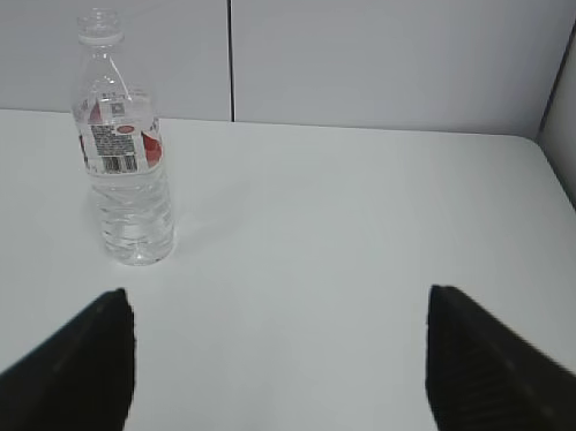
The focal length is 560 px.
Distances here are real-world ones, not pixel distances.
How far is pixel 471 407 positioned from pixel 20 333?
0.424 m

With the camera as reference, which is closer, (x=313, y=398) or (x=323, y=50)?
(x=313, y=398)

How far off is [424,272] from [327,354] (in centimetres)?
13.5

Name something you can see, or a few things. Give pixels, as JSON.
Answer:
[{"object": "Wahaha mineral water bottle", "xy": [126, 160]}]

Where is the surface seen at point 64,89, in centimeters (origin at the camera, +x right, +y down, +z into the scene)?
(-27.8, -15.7, 70.4)

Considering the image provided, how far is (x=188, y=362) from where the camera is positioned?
0.432 m

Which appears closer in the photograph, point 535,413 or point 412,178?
point 535,413

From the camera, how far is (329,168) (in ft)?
2.143

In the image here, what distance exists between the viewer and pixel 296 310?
0.479 metres

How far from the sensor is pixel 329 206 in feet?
1.953

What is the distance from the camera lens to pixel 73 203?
1.879ft

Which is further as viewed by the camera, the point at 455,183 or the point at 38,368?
the point at 455,183

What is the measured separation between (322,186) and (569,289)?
0.852 feet

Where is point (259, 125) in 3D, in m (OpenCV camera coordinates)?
(-0.037, -0.117, 0.726)

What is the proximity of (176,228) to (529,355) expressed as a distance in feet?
1.563

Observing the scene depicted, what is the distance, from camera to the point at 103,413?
0.102 meters

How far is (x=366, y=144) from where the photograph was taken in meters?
0.701

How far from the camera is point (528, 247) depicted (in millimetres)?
556
